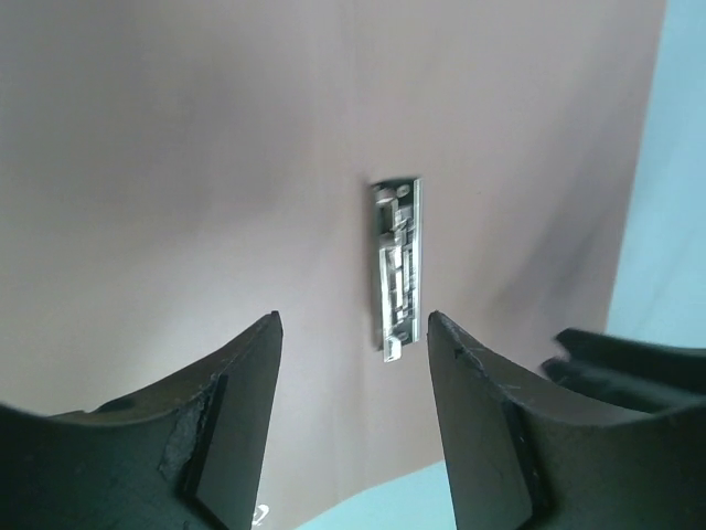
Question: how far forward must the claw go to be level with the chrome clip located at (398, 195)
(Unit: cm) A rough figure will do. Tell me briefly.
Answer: That'd be 10 cm.

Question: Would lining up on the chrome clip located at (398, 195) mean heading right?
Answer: Yes

